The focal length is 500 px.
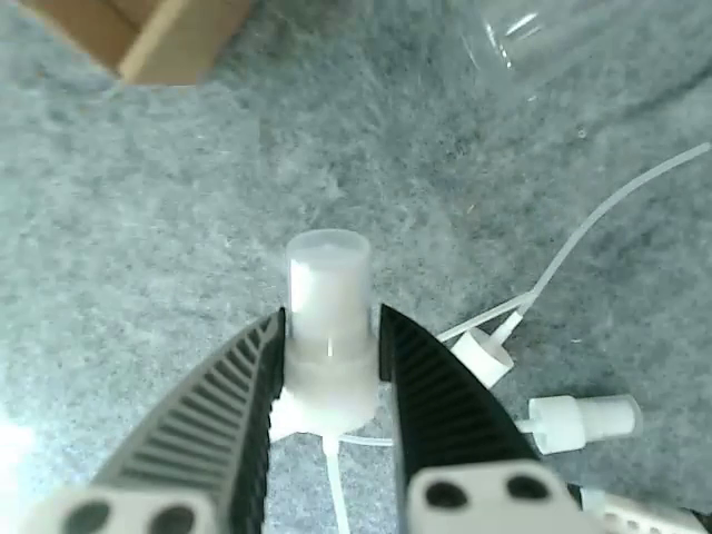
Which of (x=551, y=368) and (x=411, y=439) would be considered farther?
(x=551, y=368)

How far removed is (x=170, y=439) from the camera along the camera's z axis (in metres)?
0.083

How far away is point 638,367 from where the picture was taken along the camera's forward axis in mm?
211

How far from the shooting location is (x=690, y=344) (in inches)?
8.09

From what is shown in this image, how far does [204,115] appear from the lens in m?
0.182

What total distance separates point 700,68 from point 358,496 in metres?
0.224

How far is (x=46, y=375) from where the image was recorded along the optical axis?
0.759ft

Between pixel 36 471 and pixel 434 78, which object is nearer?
pixel 434 78

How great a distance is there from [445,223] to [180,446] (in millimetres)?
135

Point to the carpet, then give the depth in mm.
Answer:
(135,223), 200 mm

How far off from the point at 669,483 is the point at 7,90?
319 mm

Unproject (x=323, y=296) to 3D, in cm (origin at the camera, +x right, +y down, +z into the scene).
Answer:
(-0.7, 0.5, 10.1)

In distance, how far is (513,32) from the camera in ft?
0.547

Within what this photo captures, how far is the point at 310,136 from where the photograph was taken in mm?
183

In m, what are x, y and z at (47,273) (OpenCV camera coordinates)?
(-0.129, 0.001, 0.211)

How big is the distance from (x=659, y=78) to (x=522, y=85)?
4.5 cm

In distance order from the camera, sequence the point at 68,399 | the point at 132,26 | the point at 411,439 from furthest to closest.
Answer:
the point at 68,399 → the point at 132,26 → the point at 411,439

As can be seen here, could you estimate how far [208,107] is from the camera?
0.181 m
